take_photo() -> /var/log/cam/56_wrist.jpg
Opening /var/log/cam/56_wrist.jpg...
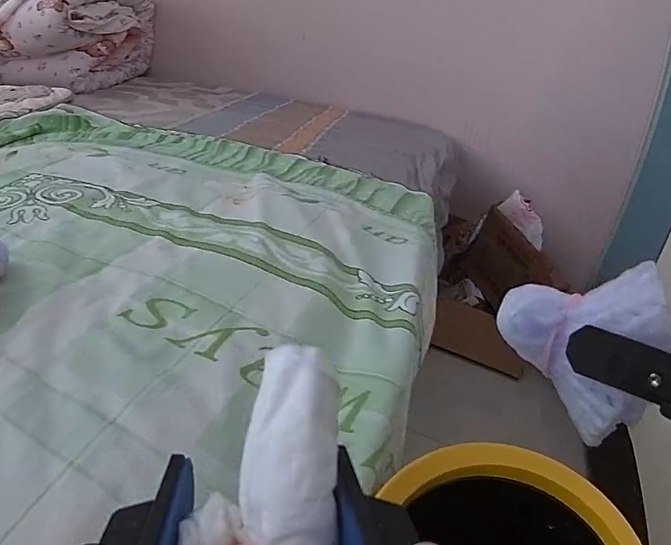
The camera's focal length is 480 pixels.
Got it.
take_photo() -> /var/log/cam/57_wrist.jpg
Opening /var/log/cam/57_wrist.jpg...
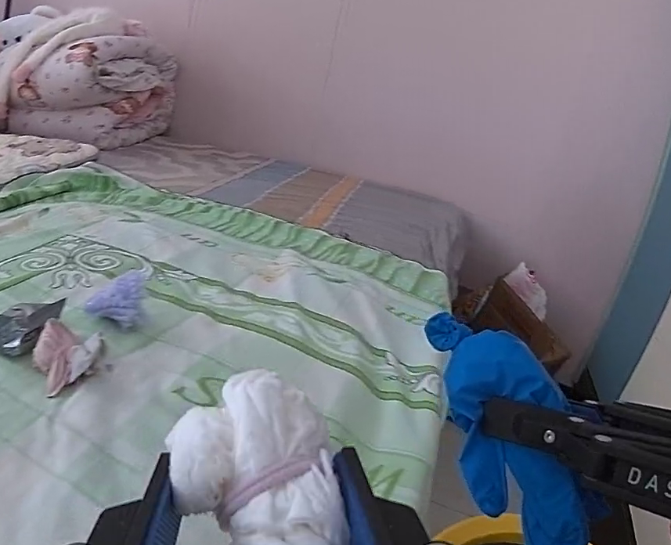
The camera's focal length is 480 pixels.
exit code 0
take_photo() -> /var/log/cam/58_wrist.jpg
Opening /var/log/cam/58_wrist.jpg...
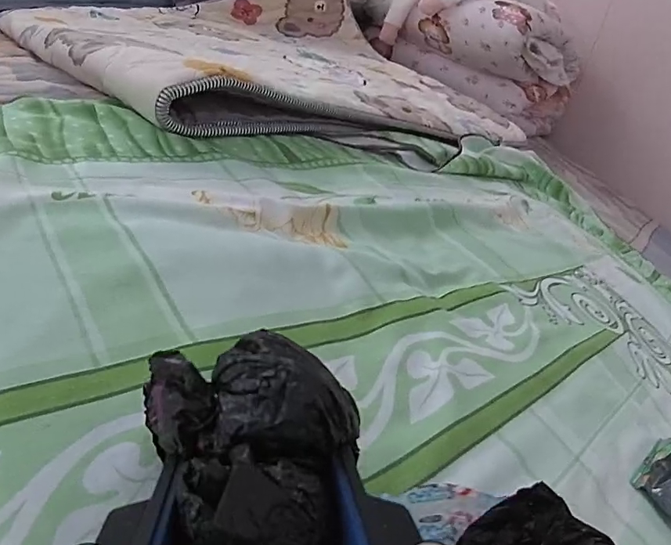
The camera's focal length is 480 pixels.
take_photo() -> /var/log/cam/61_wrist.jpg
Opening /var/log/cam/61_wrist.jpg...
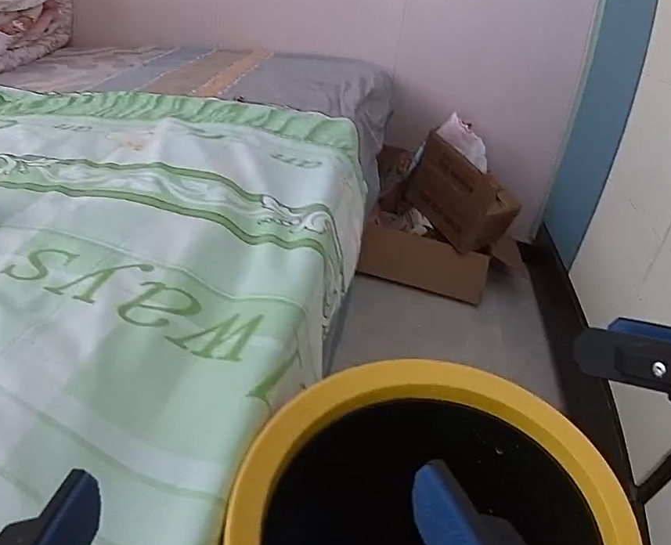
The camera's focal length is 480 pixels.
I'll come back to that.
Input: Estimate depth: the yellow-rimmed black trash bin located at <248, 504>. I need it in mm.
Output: Approximately 222 mm
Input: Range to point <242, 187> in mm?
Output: Approximately 528 mm
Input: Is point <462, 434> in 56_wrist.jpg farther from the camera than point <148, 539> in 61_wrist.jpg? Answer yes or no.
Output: Yes
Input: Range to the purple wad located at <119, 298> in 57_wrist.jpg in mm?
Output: Approximately 480 mm
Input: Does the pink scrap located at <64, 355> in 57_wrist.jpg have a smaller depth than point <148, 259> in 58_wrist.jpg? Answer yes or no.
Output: No
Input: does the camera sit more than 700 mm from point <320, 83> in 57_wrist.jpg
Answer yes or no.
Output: Yes
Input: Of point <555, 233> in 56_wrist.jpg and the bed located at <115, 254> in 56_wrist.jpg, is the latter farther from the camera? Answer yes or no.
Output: No
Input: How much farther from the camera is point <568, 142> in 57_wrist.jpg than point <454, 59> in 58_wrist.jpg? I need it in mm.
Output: 199 mm
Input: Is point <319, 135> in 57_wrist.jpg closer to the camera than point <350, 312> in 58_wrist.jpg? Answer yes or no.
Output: No
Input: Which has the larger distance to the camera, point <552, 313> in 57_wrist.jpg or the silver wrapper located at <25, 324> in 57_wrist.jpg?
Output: Point <552, 313> in 57_wrist.jpg
